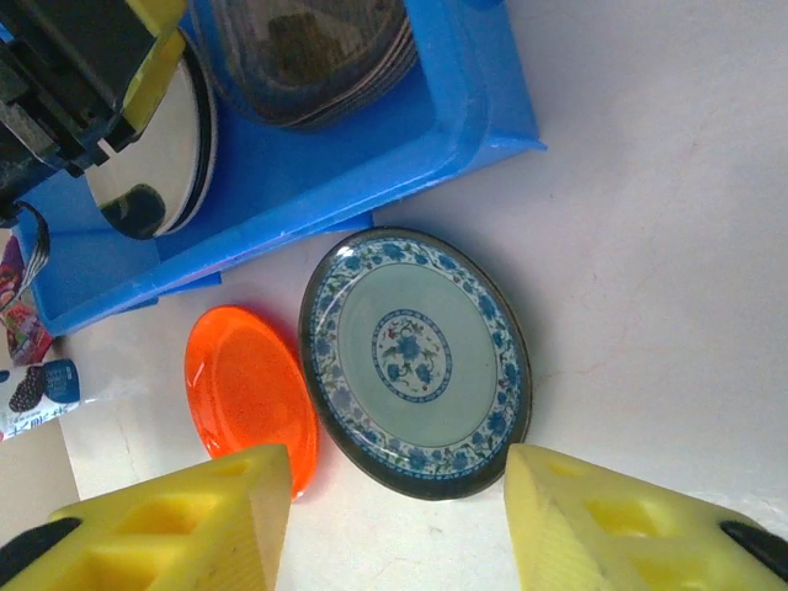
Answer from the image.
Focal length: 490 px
**Question:** I wonder which is closer to the gripper fingertips, the blue-white patterned plate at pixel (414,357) or the blue bin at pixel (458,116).
**Answer:** the blue bin

